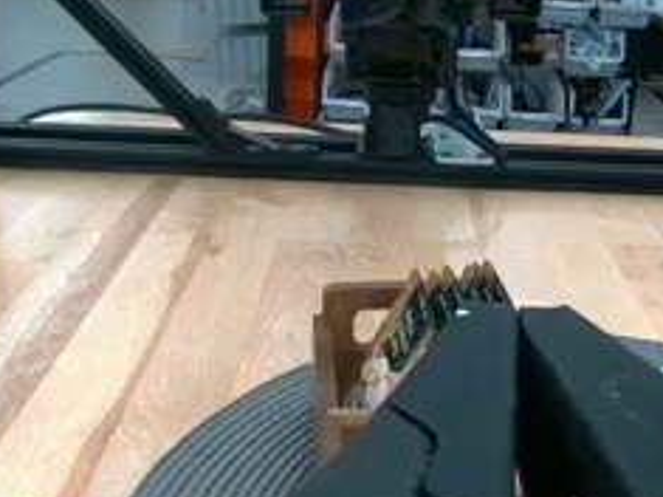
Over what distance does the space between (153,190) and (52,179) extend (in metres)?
0.084

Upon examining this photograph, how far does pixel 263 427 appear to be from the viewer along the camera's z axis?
43.9cm

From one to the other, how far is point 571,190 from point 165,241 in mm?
328

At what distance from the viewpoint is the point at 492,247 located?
0.640 m

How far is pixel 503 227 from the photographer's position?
2.191 feet

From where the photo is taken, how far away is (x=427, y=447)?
70 millimetres

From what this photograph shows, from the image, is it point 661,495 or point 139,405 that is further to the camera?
point 139,405

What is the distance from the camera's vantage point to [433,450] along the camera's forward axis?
0.228ft

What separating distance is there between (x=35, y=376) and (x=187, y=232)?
0.639ft

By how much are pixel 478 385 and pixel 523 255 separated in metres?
0.557

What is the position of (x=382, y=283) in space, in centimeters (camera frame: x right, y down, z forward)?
(2.4, 1.6, 43.1)

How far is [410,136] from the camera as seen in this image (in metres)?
0.749

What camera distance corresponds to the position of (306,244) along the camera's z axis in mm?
635

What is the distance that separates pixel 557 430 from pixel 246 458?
13.62 inches

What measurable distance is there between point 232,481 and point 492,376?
33.6 cm

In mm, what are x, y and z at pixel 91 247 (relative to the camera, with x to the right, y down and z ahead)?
(-155, -2, 626)

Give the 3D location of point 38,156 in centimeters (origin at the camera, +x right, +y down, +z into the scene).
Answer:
(-23.6, -7.6, 77.1)

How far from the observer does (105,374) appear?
19.01 inches

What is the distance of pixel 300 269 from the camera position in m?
0.601
